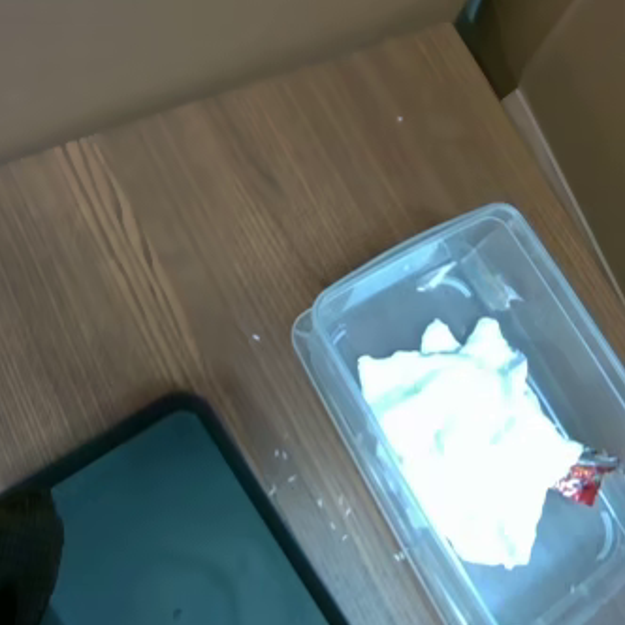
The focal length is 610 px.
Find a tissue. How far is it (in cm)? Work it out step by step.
Position in the image: (458, 424)
Edge pixels: (421, 349), (536, 532)
Size in pixels = √((536 − 421)² + (532 − 349)²) = 216 px
True size ≈ 17.1 cm
Distance = focal length × true size / size in pixels = 610 × 17.1 / 216 = 48.3 cm
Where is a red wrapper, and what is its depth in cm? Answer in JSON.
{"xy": [580, 477], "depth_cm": 49.1}
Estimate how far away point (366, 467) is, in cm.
49.0
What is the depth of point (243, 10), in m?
0.478
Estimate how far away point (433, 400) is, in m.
0.486
